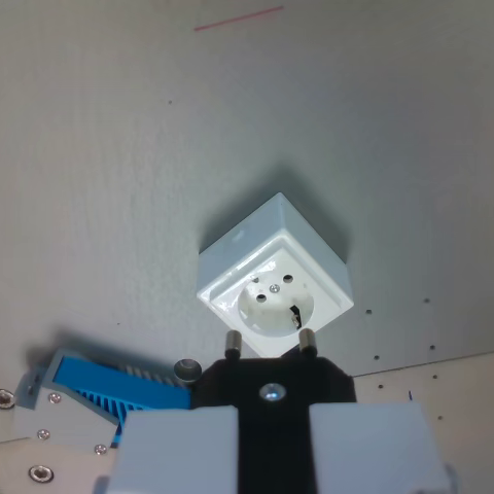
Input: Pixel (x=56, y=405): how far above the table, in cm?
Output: About 3.8 centimeters.
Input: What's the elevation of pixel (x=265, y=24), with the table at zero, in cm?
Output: About 0.0 centimeters.
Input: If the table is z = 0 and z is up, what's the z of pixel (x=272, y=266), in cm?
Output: About 4.7 centimeters.
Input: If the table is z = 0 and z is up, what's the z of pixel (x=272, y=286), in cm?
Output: About 3.3 centimeters.
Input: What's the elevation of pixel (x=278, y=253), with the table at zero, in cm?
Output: About 4.7 centimeters.
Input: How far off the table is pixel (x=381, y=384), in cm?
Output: About 0.0 centimeters.
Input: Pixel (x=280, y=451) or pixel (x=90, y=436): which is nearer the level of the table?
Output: Pixel (x=90, y=436).
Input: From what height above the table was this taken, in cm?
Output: About 31.9 centimeters.
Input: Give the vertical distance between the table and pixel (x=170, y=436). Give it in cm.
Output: About 24.4 centimeters.
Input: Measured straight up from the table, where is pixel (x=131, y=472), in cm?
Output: About 25.2 centimeters.
